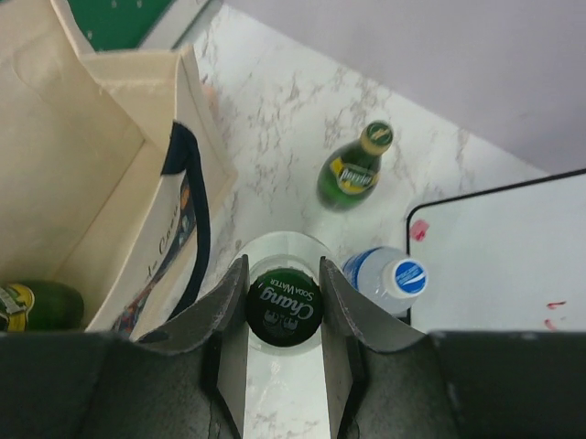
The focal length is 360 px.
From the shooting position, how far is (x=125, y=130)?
0.426 metres

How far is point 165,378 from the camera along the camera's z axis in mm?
32

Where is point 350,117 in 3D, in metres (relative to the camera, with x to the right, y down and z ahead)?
(0.087, -0.152, 0.528)

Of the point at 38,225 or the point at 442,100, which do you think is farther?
the point at 442,100

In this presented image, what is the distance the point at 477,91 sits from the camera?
46.5 centimetres

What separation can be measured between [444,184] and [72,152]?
0.470 meters

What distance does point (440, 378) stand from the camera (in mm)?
32

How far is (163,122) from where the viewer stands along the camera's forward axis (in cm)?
32.9

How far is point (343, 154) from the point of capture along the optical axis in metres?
0.376

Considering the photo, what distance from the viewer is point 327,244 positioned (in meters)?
0.484

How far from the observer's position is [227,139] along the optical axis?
0.505 metres

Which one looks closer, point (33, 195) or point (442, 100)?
point (33, 195)

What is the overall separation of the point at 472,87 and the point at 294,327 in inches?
18.37

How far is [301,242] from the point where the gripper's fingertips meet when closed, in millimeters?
16

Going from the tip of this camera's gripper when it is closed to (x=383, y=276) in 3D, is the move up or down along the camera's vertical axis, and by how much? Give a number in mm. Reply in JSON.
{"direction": "down", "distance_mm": 24}

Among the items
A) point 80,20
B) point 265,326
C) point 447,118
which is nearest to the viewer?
point 265,326

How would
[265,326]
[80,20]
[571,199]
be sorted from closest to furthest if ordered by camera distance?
[265,326], [571,199], [80,20]

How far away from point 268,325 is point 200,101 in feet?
0.859

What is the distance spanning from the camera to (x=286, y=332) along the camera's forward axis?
4.51 inches

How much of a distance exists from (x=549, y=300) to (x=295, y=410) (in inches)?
11.76

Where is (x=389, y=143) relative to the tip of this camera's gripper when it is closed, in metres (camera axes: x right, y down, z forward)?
(0.089, -0.089, 0.169)

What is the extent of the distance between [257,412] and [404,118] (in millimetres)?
537

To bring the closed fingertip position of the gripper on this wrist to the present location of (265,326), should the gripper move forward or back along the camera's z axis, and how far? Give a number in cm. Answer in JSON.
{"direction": "back", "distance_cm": 6.7}

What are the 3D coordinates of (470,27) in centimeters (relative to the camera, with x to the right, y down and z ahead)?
(19.9, -21.4, 39.4)

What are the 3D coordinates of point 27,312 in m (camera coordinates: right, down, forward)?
(-0.251, 0.088, 0.337)

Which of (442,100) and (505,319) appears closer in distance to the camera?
(505,319)

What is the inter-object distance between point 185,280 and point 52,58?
0.909 feet
